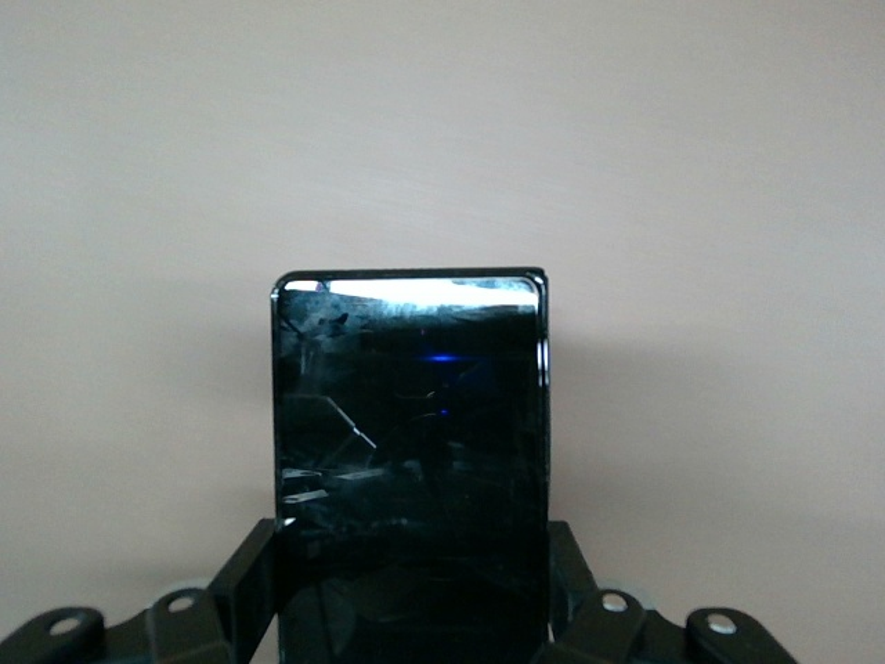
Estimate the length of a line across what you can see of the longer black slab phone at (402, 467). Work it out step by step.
Real span ≈ 6.7 cm
Edge pixels: (275, 469), (547, 465)
Span in pixels = √((547 - 275)² + (469 - 465)²) = 272 px
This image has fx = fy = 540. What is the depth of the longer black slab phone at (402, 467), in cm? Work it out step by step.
Distance from the camera = focal length · real span / span in pixels = 540 · 6.7 / 272 = 13.3 cm
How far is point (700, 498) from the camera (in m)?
0.215
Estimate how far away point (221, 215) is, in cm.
20.2
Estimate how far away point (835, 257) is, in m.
0.206
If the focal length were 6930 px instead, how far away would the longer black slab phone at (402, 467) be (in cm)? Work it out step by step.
Distance from the camera = focal length · real span / span in pixels = 6930 · 6.7 / 272 = 170.7 cm
